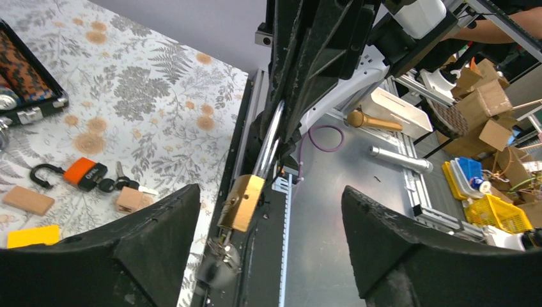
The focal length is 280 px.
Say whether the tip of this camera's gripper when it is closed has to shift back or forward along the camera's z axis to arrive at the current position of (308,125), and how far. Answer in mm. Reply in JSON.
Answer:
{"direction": "forward", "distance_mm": 352}

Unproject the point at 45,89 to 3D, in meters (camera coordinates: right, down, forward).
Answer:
(-0.370, -0.110, 0.443)

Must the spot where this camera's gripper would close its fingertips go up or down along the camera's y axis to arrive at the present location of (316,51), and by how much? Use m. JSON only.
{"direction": "up", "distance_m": 0.073}

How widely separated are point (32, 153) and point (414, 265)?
534 mm

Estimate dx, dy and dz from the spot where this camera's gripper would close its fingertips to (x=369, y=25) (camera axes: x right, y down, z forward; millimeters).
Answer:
(63, -100, 21)

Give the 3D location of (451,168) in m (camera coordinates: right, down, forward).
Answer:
(1.674, 0.113, 2.544)

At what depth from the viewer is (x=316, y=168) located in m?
0.673

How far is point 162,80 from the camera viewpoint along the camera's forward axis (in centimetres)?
61.2

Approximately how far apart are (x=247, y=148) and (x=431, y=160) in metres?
2.579

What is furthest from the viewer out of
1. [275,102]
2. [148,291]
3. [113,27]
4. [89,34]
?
[113,27]

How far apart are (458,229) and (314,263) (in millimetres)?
498

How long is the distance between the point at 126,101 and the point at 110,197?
8.23 inches

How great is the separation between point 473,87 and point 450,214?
5.940ft

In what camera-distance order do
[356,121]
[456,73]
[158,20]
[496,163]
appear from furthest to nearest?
[496,163]
[456,73]
[356,121]
[158,20]

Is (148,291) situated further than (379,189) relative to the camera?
No

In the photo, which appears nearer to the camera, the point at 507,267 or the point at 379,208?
the point at 507,267

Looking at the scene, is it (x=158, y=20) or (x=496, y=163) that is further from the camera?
(x=496, y=163)

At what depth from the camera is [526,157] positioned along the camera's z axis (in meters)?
2.876

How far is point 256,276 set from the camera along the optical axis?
1.517 feet

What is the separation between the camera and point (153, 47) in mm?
658

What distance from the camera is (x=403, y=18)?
1.328 feet

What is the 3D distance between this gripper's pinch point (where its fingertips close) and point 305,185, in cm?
48.6

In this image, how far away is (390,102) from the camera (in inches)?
35.88

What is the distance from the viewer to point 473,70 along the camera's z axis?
3.345m

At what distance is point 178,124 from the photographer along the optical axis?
1.856 feet

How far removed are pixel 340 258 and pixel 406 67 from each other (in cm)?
38.8

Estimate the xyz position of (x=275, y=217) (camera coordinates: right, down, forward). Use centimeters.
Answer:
(0.7, 12.1, 54.1)
